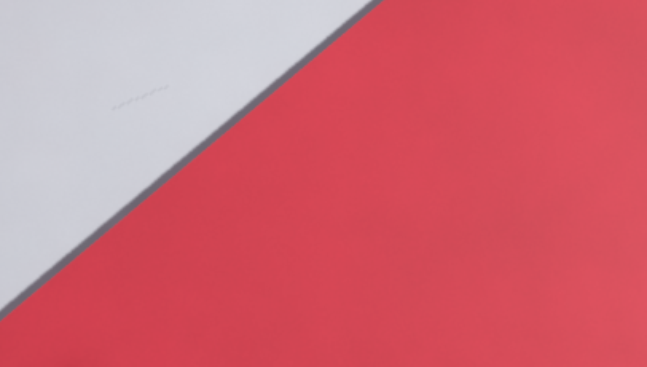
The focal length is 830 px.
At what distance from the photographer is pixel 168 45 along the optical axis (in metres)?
0.204

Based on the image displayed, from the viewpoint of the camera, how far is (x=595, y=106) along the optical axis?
0.200 meters

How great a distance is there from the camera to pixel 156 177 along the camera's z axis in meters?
0.198

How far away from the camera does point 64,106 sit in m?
0.201

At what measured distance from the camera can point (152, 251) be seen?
0.193 metres

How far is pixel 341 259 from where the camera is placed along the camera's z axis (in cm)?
19.3
